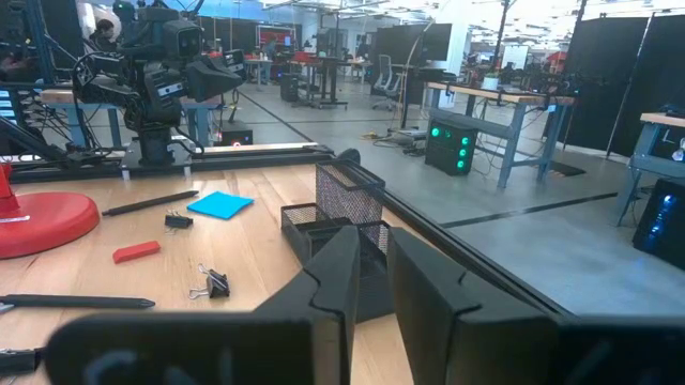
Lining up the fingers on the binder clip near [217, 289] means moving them 14.0 cm to the left and 16.9 cm down.
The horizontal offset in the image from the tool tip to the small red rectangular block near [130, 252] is 26.5 cm to the left.
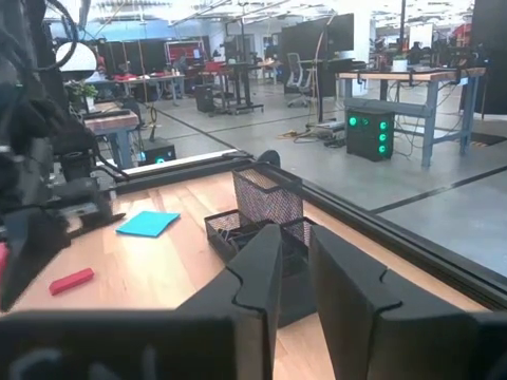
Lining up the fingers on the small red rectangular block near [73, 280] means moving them 24.8 cm to the left and 20.1 cm down.
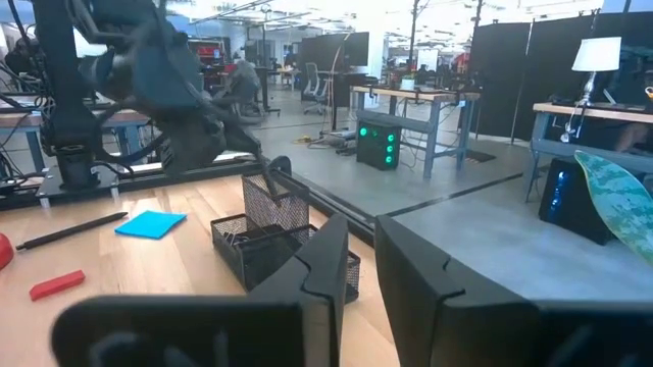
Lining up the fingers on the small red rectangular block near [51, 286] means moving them 32.2 cm to the left and 18.7 cm down.
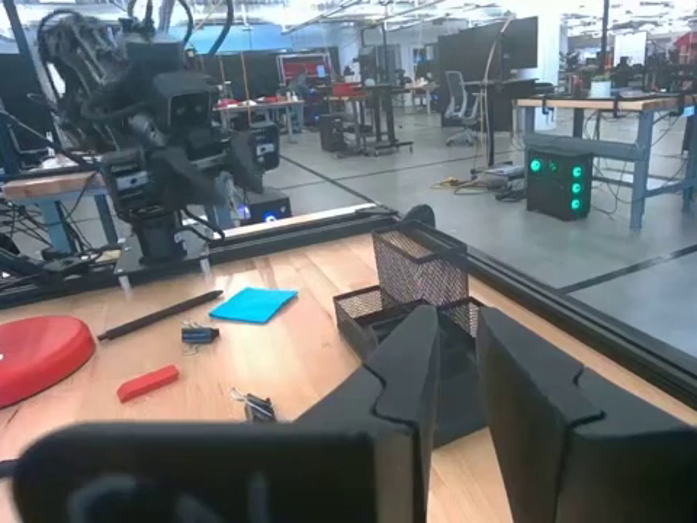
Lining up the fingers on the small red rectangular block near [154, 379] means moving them 24.5 cm to the left and 19.7 cm down.
